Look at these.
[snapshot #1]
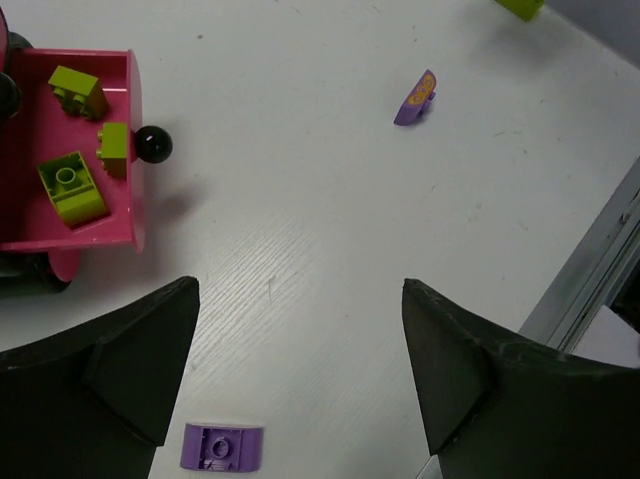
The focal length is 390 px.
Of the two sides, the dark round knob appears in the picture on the left.
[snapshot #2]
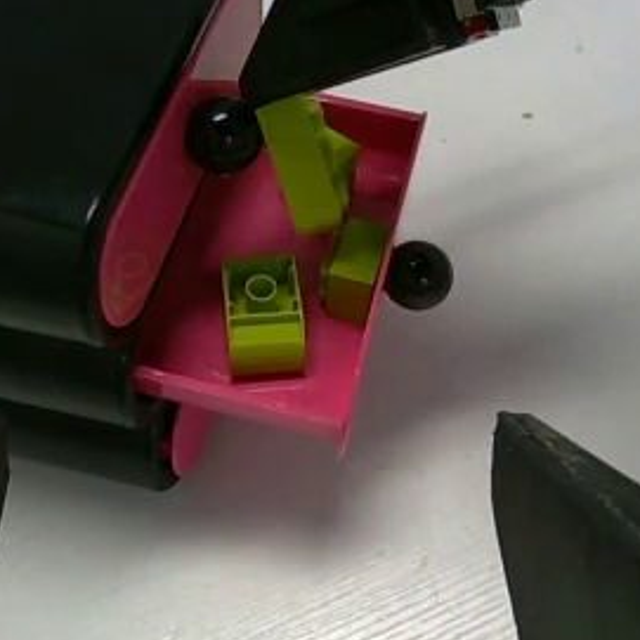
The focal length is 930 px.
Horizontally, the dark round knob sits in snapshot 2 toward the right.
